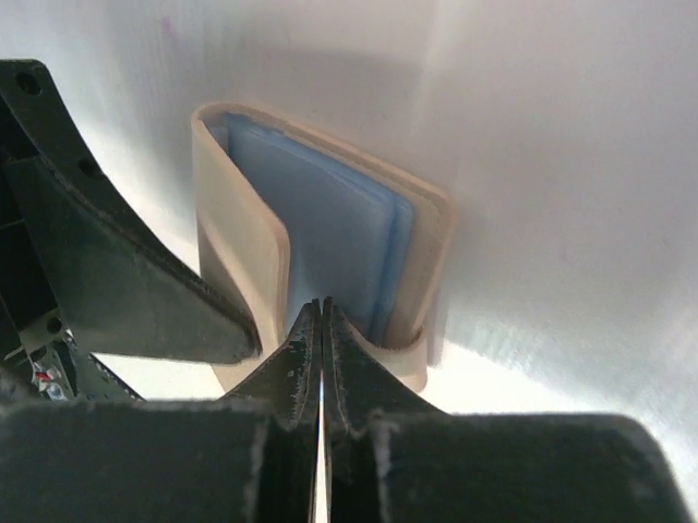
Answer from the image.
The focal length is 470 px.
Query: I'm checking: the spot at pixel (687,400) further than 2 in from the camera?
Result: Yes.
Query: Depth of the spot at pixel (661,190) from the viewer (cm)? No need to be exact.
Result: 9 cm from the camera.
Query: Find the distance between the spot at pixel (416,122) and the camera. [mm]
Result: Roughly 115 mm.
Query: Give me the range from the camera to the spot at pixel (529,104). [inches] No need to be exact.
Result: I'd estimate 4 in.
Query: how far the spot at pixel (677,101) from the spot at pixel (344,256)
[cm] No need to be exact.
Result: Estimated: 9 cm.
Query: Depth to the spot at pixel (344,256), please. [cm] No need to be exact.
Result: About 14 cm.
